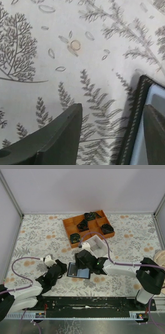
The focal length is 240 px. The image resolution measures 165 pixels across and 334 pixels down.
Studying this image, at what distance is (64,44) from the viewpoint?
0.576 feet

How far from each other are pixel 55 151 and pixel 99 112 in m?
0.093

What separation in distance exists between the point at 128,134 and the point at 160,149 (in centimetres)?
8.4

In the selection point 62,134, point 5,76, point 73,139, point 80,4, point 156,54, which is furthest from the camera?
point 156,54

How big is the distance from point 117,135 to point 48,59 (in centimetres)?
7.6

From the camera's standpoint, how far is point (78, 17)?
182 millimetres

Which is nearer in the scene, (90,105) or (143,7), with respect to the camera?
(90,105)

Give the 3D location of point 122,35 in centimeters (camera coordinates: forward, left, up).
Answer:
(19.5, -3.3, 3.8)

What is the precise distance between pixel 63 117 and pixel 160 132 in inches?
1.89

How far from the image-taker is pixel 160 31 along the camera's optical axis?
212 millimetres

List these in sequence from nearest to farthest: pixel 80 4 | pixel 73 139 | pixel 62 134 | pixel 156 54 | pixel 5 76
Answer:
1. pixel 62 134
2. pixel 73 139
3. pixel 5 76
4. pixel 80 4
5. pixel 156 54

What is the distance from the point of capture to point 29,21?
0.168 m

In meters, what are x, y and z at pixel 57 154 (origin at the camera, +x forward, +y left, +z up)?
(0.093, 0.009, -0.027)

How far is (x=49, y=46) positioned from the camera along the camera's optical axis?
6.76 inches

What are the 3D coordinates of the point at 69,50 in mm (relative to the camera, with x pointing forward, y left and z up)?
(177, 8, 23)

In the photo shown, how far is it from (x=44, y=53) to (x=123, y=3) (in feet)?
0.270

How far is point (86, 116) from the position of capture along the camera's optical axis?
0.175m

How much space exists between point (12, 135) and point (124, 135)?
3.18 inches

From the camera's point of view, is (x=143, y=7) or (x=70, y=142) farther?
(x=143, y=7)

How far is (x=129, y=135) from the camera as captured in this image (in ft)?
0.580

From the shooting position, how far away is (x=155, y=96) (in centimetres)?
18.9

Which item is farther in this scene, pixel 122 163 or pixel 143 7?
pixel 143 7

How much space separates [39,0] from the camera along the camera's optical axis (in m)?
0.173
